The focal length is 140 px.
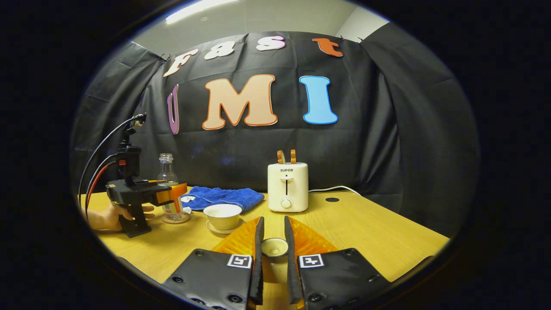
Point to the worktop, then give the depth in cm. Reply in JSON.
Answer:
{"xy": [366, 228], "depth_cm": 23.6}

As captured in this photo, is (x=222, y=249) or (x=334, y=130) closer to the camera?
(x=222, y=249)

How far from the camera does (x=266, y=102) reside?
2.020 feet

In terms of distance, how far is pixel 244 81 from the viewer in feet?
2.025

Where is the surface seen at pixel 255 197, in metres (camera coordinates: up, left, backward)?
(-0.167, 0.075, -0.499)

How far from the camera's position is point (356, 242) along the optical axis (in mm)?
193

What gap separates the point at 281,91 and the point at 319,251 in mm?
708

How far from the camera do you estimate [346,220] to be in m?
0.302

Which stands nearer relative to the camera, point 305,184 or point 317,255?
point 317,255

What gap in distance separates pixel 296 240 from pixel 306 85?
733mm

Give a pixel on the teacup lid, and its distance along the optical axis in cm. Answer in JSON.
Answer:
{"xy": [274, 247], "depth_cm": 9.5}

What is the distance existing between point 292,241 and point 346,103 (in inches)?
28.35

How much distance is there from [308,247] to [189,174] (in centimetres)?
81.4

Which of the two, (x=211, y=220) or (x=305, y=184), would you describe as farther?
(x=305, y=184)

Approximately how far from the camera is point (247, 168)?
66.5cm

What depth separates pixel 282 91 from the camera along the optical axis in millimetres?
612

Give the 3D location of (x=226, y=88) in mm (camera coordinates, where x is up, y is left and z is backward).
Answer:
(425, 260, -607)

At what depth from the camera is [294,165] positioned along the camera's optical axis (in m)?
0.400

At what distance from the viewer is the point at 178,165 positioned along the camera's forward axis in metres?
0.684

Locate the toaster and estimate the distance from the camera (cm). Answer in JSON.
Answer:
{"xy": [287, 186], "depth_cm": 40.0}

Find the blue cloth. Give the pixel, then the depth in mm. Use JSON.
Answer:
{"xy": [221, 196], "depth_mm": 478}
